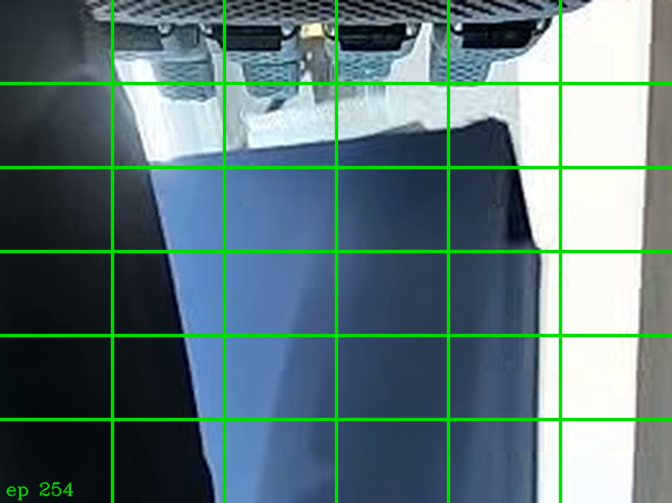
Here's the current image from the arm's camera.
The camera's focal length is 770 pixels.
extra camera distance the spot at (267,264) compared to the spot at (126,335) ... 61 millimetres
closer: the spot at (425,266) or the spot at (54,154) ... The spot at (54,154)
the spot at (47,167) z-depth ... 56 millimetres
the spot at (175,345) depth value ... 75 millimetres
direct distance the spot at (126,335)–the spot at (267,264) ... 61 millimetres
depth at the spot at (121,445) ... 65 millimetres
